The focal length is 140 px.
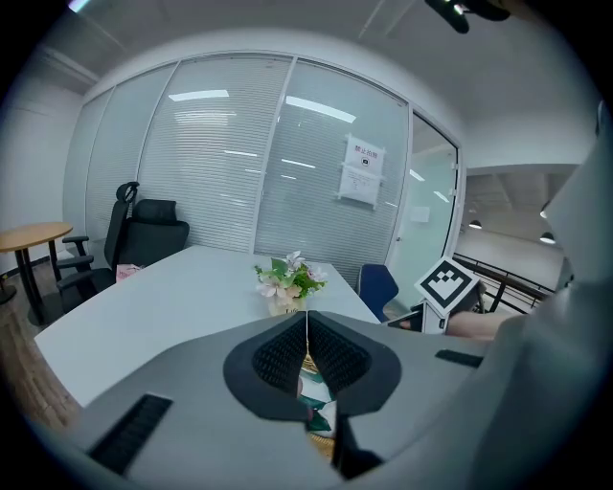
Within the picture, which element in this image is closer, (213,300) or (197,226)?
(213,300)

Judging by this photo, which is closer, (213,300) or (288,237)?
(213,300)

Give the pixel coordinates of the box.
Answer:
(322, 445)

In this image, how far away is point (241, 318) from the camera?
38.7 centimetres

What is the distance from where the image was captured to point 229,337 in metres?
0.07

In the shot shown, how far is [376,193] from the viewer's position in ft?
3.38

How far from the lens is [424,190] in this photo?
164.7 cm

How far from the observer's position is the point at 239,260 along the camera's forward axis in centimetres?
81.0

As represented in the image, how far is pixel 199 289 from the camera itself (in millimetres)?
458

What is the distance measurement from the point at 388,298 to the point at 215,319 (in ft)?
3.63

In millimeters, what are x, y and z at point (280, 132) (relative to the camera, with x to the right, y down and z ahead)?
(-173, -755, 840)

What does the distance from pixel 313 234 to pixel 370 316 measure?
2.159ft

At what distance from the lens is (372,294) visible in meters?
0.90

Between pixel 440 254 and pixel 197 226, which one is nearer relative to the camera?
pixel 197 226

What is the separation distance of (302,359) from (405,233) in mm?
2439

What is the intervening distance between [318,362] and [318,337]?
0.83 inches

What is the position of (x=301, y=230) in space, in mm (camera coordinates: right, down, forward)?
(-30, -90, 1007)

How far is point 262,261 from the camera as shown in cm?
86.9
